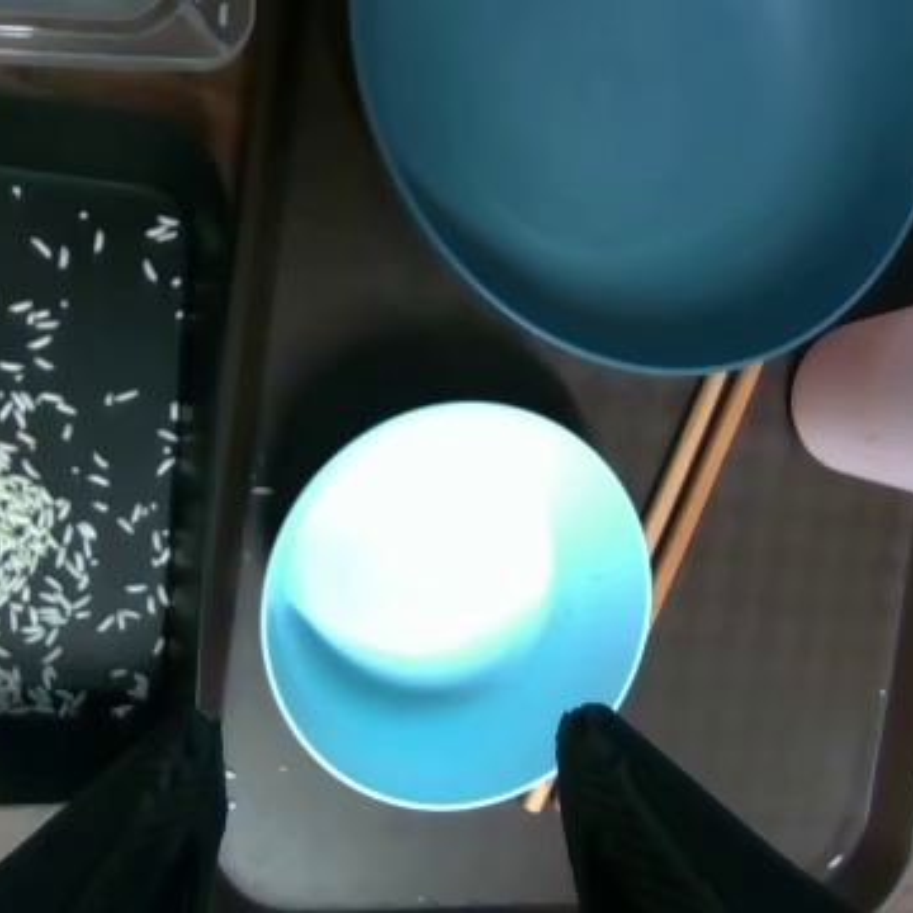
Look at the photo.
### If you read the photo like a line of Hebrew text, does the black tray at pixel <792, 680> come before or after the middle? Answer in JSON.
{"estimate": "before"}

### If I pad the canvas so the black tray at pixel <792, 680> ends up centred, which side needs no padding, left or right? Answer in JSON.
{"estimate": "left"}

